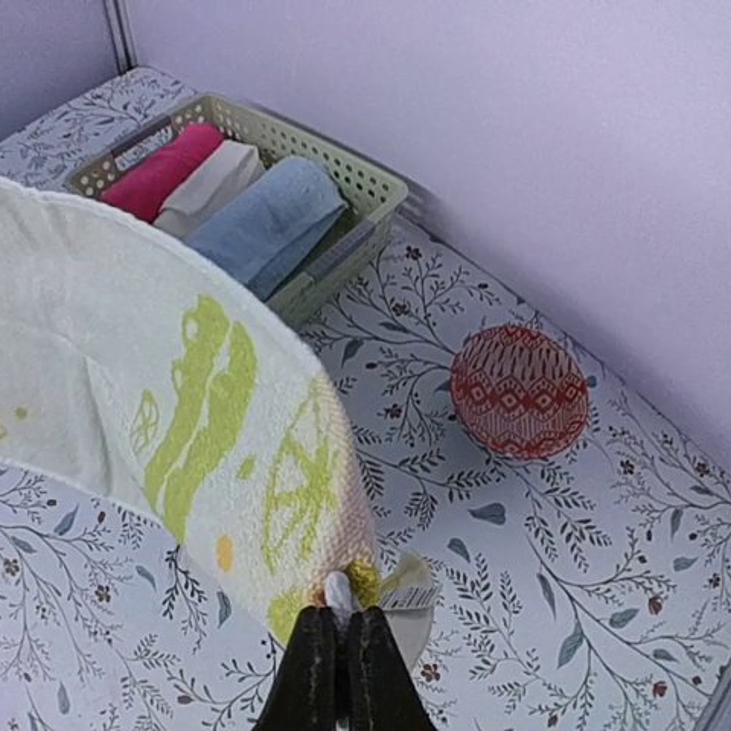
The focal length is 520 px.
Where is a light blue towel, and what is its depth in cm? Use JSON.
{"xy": [280, 217], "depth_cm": 47.8}
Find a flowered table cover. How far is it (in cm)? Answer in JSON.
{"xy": [602, 567], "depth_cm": 36.6}
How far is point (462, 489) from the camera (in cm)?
40.2
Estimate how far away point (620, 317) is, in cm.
41.9
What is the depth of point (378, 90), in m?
0.46
